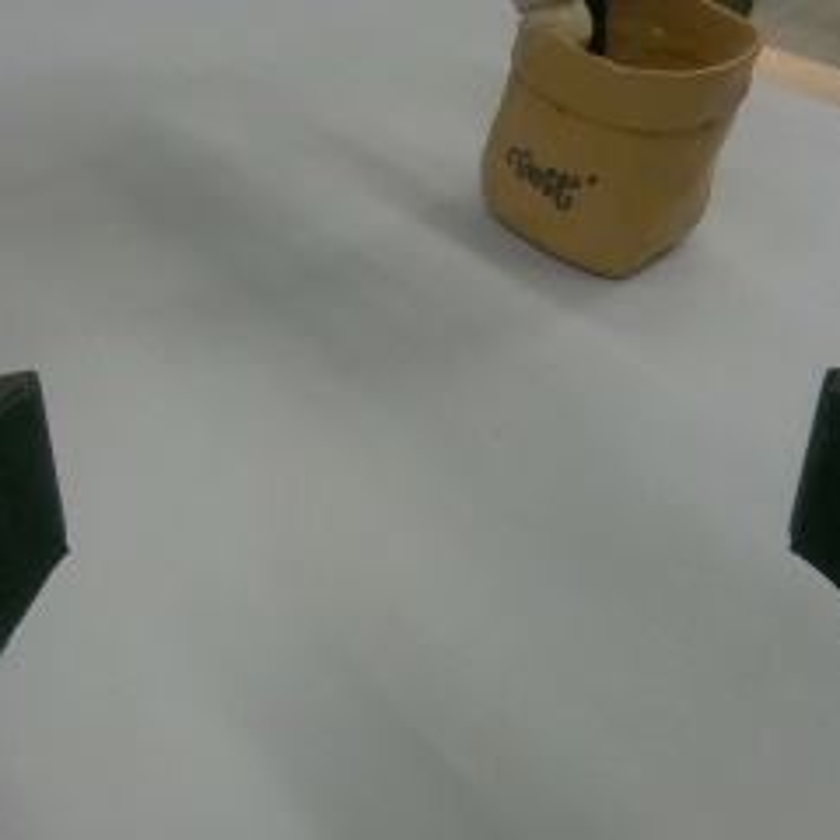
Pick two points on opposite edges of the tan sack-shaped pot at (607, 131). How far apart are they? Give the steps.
Actual size ≈ 7.5 cm
Edges: (508, 85), (716, 160)
Size in the image = √((716 - 508)² + (160 - 85)²) = 221 px
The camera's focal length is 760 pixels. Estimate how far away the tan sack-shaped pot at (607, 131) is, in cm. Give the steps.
Distance from the camera = focal length · actual size / size in the image = 760 · 7.5 / 221 = 25.8 cm
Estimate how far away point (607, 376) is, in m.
0.25
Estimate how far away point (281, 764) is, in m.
0.17
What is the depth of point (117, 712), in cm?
17.2
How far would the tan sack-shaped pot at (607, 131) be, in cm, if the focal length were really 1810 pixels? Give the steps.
Distance from the camera = focal length · actual size / size in the image = 1810 · 7.5 / 221 = 61.4 cm
